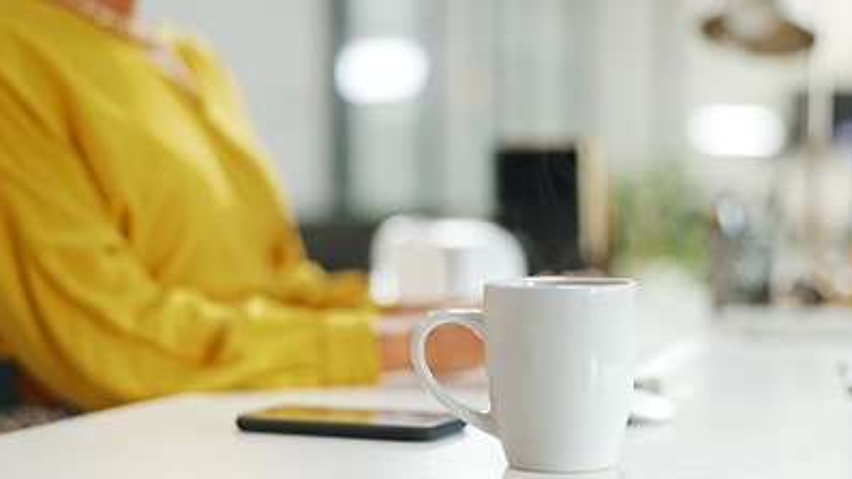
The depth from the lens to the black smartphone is 1.38 metres.
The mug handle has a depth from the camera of 1.28 metres.
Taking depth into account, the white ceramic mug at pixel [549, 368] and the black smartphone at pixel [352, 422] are 0.18 metres apart.
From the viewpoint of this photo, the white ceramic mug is 1.24 metres away.
